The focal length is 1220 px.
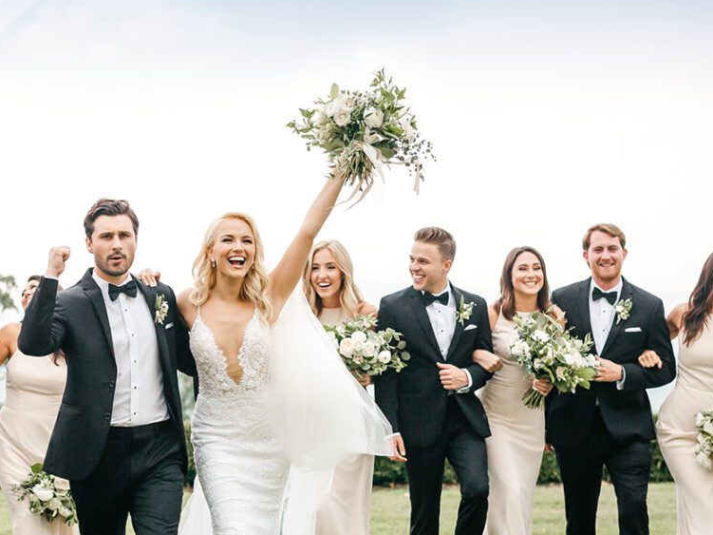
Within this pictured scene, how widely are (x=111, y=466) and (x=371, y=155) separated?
236 cm

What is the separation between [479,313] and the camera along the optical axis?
9.81 meters

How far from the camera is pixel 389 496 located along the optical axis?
20912mm

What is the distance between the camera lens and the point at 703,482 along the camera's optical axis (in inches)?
394

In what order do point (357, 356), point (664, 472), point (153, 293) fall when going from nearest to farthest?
point (153, 293)
point (357, 356)
point (664, 472)

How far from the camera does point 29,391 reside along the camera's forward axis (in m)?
10.3

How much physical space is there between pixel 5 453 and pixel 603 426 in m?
4.91

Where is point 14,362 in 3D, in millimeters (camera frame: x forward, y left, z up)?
(10226, 2925, -815)

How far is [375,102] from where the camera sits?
24.2ft

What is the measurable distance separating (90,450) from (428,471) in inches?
143

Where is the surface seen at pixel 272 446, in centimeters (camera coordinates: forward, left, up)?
(723, 50, -106)

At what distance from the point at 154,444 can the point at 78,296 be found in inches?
37.6

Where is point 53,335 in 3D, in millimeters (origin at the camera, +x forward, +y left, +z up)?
(6783, 1712, -387)

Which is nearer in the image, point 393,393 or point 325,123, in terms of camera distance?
point 325,123

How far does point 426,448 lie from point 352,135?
10.7ft

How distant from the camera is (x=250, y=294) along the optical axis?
725cm

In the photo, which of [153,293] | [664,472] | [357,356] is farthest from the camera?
[664,472]

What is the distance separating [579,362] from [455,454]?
1219 mm

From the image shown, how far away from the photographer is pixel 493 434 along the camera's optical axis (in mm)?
9978

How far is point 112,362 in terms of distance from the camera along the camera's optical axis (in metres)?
6.86

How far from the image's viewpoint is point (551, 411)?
10.1 meters

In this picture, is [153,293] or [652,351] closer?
[153,293]
